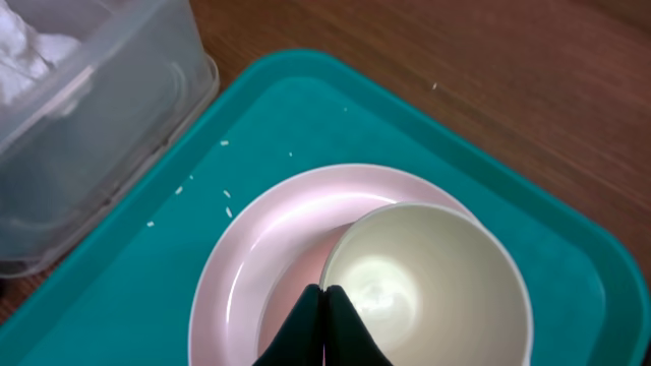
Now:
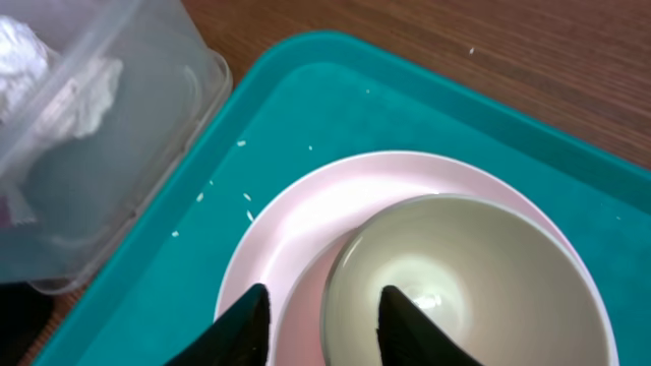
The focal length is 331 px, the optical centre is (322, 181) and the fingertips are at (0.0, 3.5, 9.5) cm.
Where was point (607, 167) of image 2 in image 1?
[531, 193]
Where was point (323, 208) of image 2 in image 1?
[300, 211]
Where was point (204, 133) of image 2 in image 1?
[189, 130]
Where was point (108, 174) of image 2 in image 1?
[88, 159]
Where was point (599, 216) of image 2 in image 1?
[523, 232]
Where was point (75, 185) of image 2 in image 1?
[55, 166]
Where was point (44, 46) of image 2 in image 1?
[20, 20]
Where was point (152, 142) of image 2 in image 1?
[135, 132]
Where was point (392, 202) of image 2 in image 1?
[369, 209]
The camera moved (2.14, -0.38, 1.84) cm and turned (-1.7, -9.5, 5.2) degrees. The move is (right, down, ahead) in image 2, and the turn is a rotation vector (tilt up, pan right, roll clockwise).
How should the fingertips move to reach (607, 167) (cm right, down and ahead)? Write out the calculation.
Same point in image 1: (531, 193)
Lens distortion: small, but there's too little parallax to triangulate reliably
Depth ≈ 17.2 cm
Right of the camera ≈ 15.0 cm
Down from the camera ≈ -0.8 cm
Offset = (right, down, depth) - fingertips = (15.0, -0.8, 17.2) - (0.0, 3.5, 9.5) = (15.0, -4.3, 7.7) cm
Between the fingers? no
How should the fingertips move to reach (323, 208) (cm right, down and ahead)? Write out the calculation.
Same point in image 1: (300, 211)
Lens distortion: small
Without the rotation = (300, 211) rotated by (1.7, 9.5, -5.2) degrees = (357, 201)
Shift in x = 357 - 323 = 34 px
Pixels from centre = 357 - 322 = 35 px
Depth = (focal length · move right - pixels from centre · move ahead) / shift = (331 · 2.14 - 35 · 1.84) / 34 = (708.34 - 64.4) / 34 = 643.94 / 34 = 18.9 cm
Right of the camera = (x - centre x) · depth / focal length = (323 - 322) · 18.9 / 331 = 0.1 cm
Down from the camera = (y - centre y) · depth / focal length = (208 - 181) · 18.9 / 331 = 1.5 cm
Offset = (right, down, depth) - fingertips = (0.1, 1.5, 18.9) - (0.0, 3.5, 9.5) = (0.1, -2.0, 9.4) cm
Between the fingers? no
